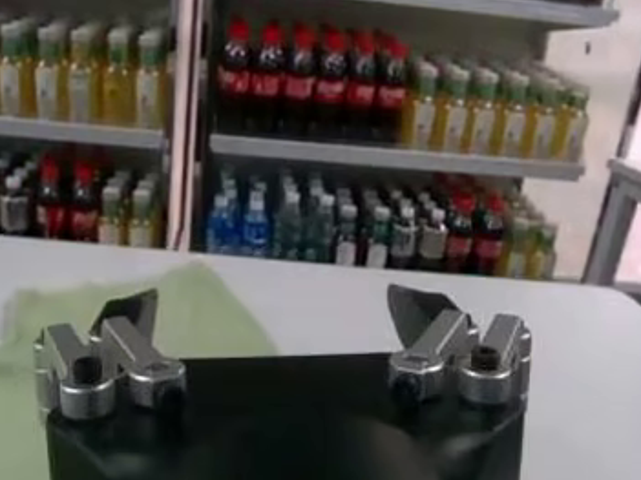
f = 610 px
camera to the spot at (x=83, y=137) distance pls
Report lengths in feet.
=> Looks like 4.2 feet.
How far is the spot at (x=287, y=187) away from the spot at (x=464, y=305)? Report lengths in feet.
=> I'd say 3.1 feet.
Tell me which of the spot at (x=287, y=187) and the spot at (x=464, y=305) sits nearer to the lens.
=> I'd say the spot at (x=464, y=305).
